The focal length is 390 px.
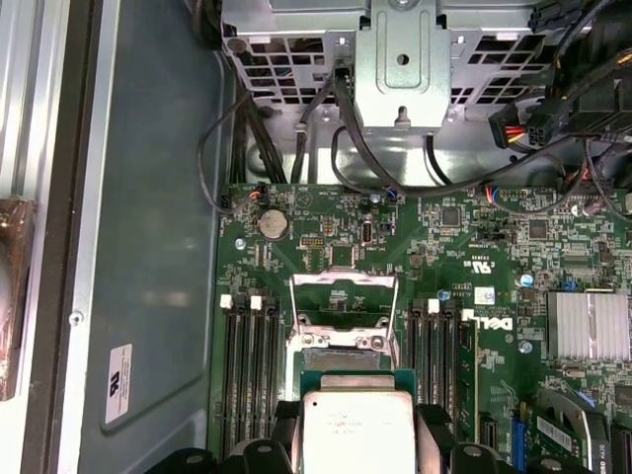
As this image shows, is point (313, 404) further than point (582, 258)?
No

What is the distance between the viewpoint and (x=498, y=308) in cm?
26.0

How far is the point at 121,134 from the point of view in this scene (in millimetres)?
146

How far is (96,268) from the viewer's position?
132 mm

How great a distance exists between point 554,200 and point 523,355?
10.6cm

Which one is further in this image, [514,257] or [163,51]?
[514,257]

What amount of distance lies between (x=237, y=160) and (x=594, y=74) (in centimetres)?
22.7

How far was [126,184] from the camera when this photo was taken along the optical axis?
165 mm

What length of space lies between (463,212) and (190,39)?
0.676ft

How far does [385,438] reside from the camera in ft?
0.46

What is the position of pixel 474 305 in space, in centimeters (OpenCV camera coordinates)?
(10.7, 4.3, 26.2)

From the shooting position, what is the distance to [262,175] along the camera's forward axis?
300mm

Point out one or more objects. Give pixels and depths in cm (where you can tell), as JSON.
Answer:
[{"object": "cpu cover", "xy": [344, 280]}, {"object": "green motherboard", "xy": [444, 247], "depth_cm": 26.7}]

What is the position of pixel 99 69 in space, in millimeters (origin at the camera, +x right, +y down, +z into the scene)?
(-77, -62, 138)

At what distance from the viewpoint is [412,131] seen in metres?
0.20

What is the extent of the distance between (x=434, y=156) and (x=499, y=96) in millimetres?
58

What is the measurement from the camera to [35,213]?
1.047 feet

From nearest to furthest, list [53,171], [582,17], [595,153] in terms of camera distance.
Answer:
1. [53,171]
2. [582,17]
3. [595,153]
